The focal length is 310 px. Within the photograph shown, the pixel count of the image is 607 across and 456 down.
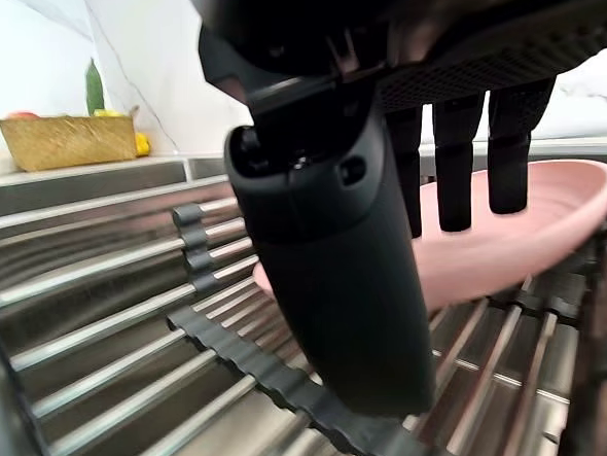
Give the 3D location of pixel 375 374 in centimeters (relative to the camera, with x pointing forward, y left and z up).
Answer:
(6.8, -1.6, -3.2)

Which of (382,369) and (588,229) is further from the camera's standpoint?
(588,229)

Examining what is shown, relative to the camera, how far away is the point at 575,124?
0.311 m

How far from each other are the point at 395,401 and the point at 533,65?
80mm

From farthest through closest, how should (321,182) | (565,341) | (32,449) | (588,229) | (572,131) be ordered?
(572,131) → (565,341) → (588,229) → (32,449) → (321,182)

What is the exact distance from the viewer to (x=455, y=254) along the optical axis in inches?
4.37

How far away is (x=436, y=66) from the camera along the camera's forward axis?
55 millimetres

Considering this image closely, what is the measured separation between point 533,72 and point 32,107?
110.9cm

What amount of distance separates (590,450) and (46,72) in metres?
1.128

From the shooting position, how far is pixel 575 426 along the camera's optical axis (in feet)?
0.410

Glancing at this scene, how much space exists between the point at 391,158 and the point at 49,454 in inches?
4.98

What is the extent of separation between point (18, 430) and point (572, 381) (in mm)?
223

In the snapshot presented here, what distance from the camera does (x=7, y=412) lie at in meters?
0.090

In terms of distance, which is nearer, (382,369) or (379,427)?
(382,369)

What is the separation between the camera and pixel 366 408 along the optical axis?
3.08 inches

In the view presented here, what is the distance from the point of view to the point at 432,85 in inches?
2.60

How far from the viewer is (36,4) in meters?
0.784

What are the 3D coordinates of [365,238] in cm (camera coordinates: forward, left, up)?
(5.1, -1.0, -0.2)

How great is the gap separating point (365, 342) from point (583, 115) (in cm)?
38.9

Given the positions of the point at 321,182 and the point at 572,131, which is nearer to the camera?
the point at 321,182

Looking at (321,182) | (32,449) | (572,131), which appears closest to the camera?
(321,182)

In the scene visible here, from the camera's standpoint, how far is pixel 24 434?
8.9 centimetres

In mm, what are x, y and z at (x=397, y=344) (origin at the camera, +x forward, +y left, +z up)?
(62, -19, -24)
